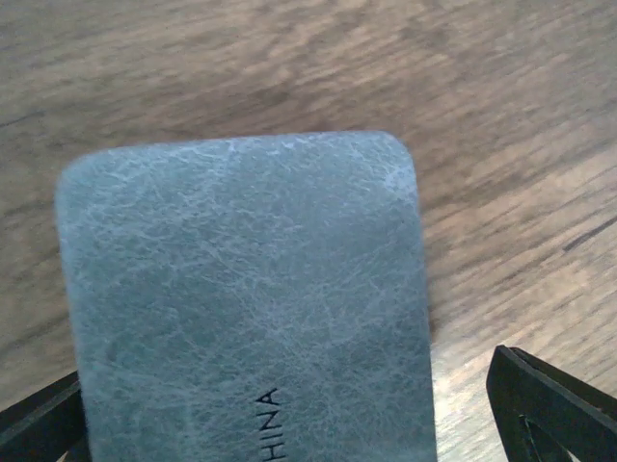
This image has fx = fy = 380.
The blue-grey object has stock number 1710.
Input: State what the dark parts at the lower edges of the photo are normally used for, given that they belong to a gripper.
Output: They are normally used to grasp and hold objects.
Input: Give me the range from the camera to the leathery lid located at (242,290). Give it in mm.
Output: 67
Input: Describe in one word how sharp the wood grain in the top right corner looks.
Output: Blurry
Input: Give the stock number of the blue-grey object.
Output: 1710
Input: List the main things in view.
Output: Blue-grey rounded square object, wood-grain surface, dark gripper tips
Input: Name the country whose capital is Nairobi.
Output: Nairobi is the capital of Kenya.
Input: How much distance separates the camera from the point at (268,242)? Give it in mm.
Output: 68
